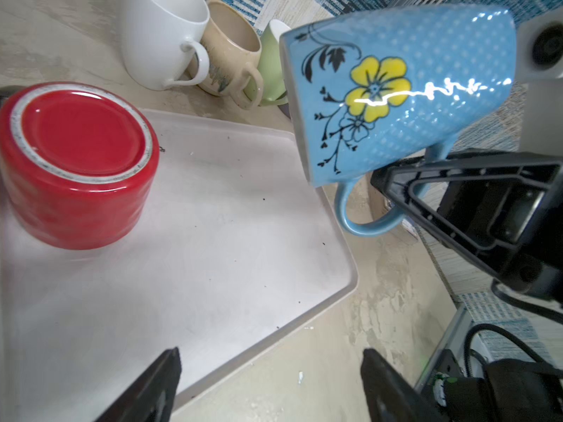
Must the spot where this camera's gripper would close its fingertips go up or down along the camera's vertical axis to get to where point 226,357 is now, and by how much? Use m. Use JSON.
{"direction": "down", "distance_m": 0.075}

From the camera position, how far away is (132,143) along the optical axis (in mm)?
142

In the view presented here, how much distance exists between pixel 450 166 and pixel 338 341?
0.804ft

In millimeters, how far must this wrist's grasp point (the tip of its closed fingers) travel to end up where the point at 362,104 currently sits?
104

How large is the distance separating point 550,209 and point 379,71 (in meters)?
0.119

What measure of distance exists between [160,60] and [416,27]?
0.814ft

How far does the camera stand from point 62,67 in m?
0.215

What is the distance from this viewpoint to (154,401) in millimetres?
72

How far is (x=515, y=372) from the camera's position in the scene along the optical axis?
0.310 meters

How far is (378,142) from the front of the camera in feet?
0.394

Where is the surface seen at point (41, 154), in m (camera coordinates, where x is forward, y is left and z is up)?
(0.113, 0.120, 0.026)

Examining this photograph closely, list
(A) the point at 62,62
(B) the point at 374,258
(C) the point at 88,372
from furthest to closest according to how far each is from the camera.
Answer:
(B) the point at 374,258
(A) the point at 62,62
(C) the point at 88,372

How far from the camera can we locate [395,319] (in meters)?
0.399

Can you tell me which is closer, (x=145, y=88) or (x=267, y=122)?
(x=145, y=88)

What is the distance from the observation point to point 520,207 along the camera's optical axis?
0.136 meters

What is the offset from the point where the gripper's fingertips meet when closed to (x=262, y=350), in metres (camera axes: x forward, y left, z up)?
(0.134, 0.016, -0.077)

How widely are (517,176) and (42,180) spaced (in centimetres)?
24.4

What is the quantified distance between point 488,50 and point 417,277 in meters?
0.480

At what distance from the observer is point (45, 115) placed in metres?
0.119

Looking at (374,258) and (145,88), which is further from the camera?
(374,258)

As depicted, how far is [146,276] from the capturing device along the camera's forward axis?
19.4 cm

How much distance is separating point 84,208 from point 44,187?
0.020m

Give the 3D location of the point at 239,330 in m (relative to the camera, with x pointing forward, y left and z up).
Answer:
(0.228, 0.041, -0.107)

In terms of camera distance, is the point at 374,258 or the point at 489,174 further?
the point at 374,258

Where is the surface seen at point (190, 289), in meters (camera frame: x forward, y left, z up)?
(0.212, 0.082, -0.066)

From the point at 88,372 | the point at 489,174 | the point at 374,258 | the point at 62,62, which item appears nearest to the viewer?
the point at 489,174

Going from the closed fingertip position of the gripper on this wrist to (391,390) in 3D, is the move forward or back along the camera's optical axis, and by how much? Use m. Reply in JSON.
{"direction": "back", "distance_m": 0.024}
